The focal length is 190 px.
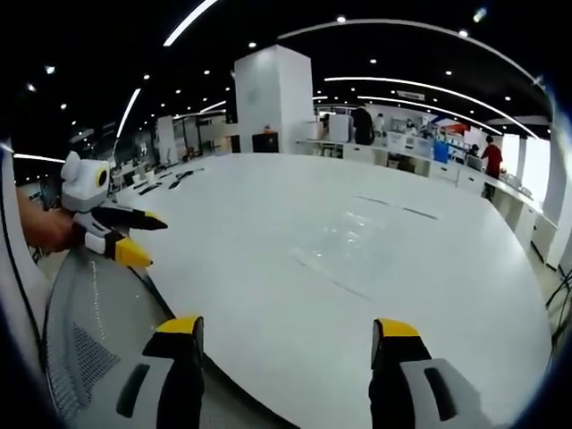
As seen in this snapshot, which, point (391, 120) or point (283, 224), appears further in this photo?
point (391, 120)

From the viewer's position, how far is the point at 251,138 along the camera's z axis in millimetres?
2941

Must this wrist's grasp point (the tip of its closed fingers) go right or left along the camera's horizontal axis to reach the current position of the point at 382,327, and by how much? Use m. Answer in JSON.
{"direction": "right", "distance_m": 0.041}

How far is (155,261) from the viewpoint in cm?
32.9

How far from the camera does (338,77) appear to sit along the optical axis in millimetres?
3714

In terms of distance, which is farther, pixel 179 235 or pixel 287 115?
pixel 287 115

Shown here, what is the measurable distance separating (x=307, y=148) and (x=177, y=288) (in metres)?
3.17

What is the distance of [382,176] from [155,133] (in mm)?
6118

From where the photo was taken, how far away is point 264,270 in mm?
309

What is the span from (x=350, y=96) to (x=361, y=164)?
570.9cm

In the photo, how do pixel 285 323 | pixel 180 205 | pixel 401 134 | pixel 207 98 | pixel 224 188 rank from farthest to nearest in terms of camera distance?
pixel 207 98, pixel 401 134, pixel 224 188, pixel 180 205, pixel 285 323

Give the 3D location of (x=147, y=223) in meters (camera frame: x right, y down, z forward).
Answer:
(-0.229, -0.010, 0.249)

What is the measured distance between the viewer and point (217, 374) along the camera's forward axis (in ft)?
0.52

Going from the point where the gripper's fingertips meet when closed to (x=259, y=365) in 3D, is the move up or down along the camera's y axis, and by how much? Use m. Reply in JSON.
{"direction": "down", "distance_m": 0.095}

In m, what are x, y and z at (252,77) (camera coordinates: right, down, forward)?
(-0.578, -2.582, 2.378)

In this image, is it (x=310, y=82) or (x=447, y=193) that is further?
(x=310, y=82)

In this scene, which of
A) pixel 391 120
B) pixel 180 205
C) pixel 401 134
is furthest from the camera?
pixel 391 120

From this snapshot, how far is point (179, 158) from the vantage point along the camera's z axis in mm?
4995

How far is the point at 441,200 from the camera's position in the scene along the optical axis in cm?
54.9

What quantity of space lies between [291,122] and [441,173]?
2.29 metres

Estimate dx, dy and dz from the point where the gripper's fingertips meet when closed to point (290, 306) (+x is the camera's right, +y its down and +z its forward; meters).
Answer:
(-0.006, 0.048, 0.116)

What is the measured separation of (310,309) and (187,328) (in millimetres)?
183

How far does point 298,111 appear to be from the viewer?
266.6cm

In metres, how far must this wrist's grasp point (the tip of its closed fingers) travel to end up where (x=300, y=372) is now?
0.10

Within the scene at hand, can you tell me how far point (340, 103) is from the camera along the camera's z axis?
4.98 m

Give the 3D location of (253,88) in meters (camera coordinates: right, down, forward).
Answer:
(-0.558, -2.384, 2.475)

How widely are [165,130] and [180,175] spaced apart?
5239 millimetres
